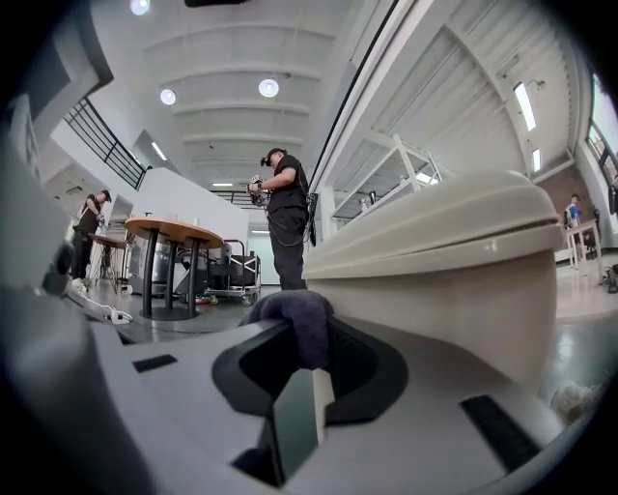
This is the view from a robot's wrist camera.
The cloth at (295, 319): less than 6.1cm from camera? No.
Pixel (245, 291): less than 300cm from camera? Yes.
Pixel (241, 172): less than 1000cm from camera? Yes.
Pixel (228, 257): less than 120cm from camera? No.
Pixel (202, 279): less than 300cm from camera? Yes.
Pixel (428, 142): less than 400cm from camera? Yes.
